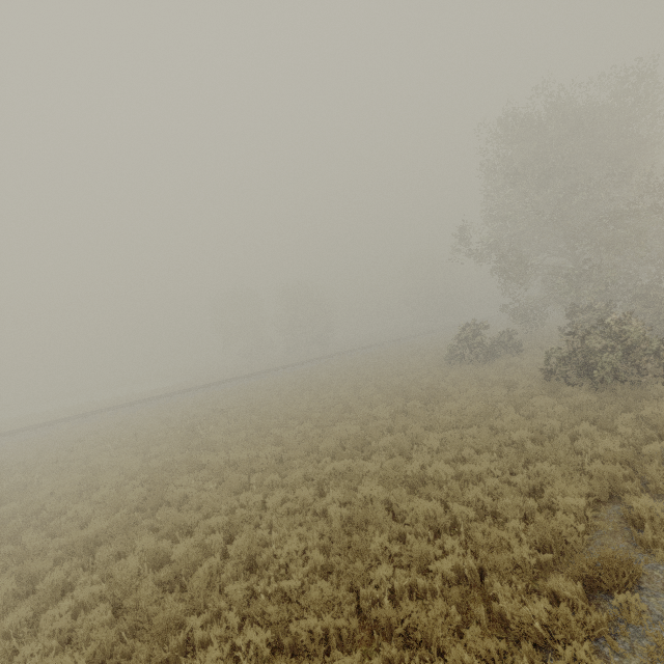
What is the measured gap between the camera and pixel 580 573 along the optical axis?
16.3 ft

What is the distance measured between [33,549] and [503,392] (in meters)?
16.7

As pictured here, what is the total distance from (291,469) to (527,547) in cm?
752

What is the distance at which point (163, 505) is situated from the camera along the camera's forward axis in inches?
388

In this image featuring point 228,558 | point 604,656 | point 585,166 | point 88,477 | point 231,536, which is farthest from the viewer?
point 585,166

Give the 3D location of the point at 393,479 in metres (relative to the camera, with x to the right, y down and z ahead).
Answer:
(1.66, 3.97, 8.92)

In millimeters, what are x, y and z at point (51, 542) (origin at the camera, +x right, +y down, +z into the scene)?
(-7377, 5522, 8727)

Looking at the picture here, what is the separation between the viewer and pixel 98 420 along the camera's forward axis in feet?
84.6

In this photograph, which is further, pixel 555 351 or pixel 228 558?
pixel 555 351

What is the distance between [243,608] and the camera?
5.86 metres

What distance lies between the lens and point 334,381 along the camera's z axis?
24953 millimetres

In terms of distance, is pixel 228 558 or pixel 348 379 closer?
pixel 228 558

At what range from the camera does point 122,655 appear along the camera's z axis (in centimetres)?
530

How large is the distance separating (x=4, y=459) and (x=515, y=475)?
26743mm

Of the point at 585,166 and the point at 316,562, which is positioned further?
the point at 585,166

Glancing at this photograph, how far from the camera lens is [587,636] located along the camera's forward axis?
432 centimetres

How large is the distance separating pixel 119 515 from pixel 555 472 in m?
11.4

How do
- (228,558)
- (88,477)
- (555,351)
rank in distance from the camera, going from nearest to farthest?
1. (228,558)
2. (88,477)
3. (555,351)

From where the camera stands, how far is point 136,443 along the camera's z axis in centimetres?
1673

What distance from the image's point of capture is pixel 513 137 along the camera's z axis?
73.6 ft

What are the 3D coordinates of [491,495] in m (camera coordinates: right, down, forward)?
(3.70, 3.80, 7.72)

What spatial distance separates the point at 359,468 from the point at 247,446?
18.8 ft
